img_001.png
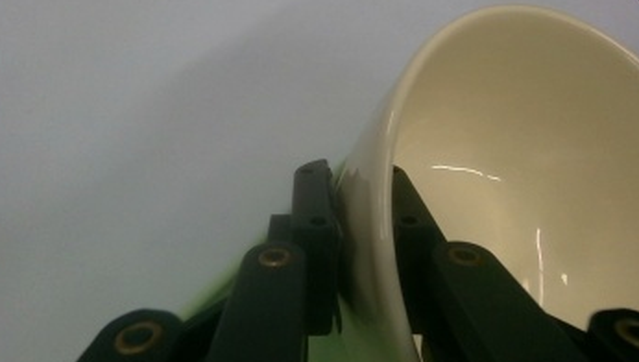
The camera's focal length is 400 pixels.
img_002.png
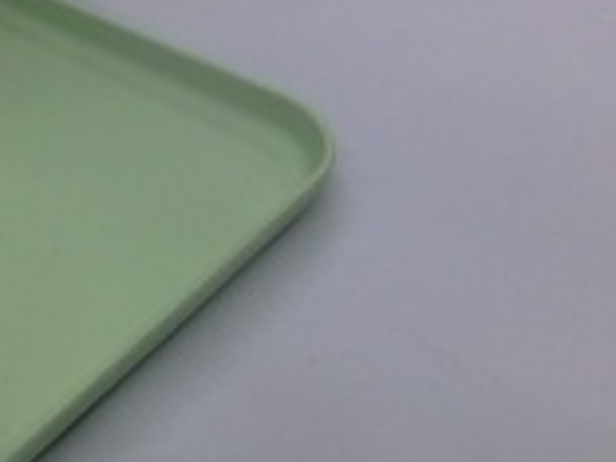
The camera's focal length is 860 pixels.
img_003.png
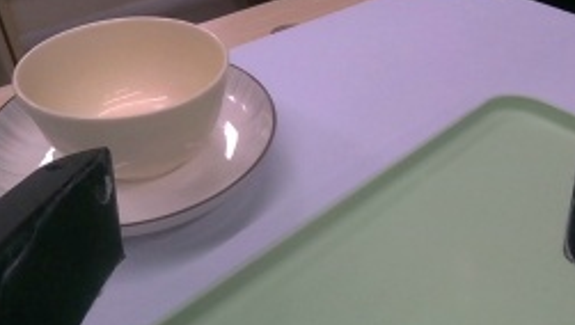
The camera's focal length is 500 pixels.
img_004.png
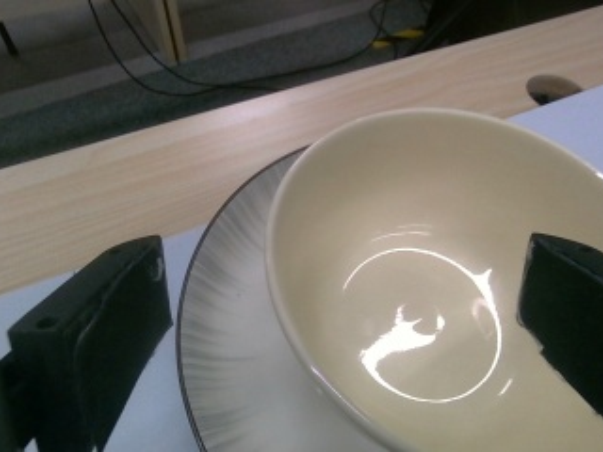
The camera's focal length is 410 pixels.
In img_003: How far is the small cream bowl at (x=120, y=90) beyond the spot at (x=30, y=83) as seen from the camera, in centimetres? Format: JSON {"answer_cm": 6.4}
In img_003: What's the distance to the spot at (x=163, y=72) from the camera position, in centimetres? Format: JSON {"answer_cm": 34.6}
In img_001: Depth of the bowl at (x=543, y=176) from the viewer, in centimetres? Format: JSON {"answer_cm": 13.5}
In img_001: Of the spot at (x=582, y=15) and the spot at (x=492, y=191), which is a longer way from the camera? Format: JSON {"answer": "spot at (x=582, y=15)"}
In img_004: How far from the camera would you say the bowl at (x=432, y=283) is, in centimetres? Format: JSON {"answer_cm": 18.4}
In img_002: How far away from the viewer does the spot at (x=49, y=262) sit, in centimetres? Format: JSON {"answer_cm": 22.6}
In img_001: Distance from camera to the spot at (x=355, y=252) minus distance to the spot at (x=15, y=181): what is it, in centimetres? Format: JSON {"answer_cm": -2.3}
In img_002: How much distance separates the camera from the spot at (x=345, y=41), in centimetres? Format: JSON {"answer_cm": 34.9}
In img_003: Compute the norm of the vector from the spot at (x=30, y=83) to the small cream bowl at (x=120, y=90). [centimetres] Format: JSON {"answer_cm": 7.1}
